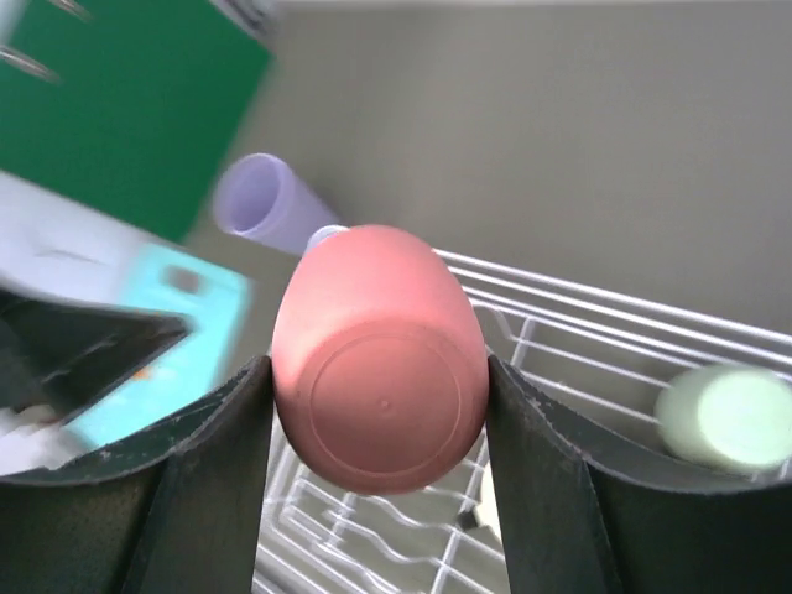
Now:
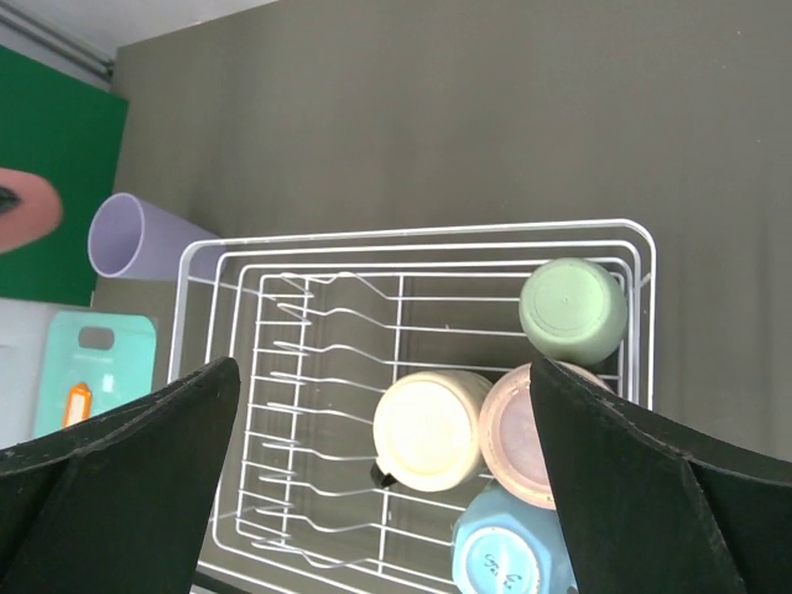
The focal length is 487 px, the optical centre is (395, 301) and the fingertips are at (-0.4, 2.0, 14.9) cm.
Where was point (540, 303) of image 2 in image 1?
[717, 409]
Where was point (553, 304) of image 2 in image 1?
[733, 414]
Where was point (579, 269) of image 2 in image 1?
[777, 389]
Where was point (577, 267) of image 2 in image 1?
[774, 387]
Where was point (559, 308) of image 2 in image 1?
[738, 421]
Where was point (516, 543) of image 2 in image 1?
out of view
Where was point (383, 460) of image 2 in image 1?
[482, 510]
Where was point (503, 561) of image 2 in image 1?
out of view
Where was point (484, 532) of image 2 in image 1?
out of view
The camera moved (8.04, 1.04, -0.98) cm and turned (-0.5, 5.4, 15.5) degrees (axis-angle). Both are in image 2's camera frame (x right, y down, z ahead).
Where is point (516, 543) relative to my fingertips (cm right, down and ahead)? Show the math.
Match in image 1: out of view, so can't triangulate
Depth ≈ 28.0 cm
Right of the camera ≈ 7.0 cm
Down from the camera ≈ 14.1 cm
Offset = (right, down, depth) − fingertips = (7.0, 14.1, 28.0) − (-0.4, 2.0, 14.9) = (7.4, 12.1, 13.1) cm
Between the fingers? no
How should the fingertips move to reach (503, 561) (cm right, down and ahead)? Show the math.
Match in image 1: out of view, so can't triangulate
Depth ≈ 28.2 cm
Right of the camera ≈ 6.3 cm
Down from the camera ≈ 15.2 cm
Offset = (right, down, depth) − fingertips = (6.3, 15.2, 28.2) − (-0.4, 2.0, 14.9) = (6.7, 13.2, 13.3) cm
Between the fingers? no
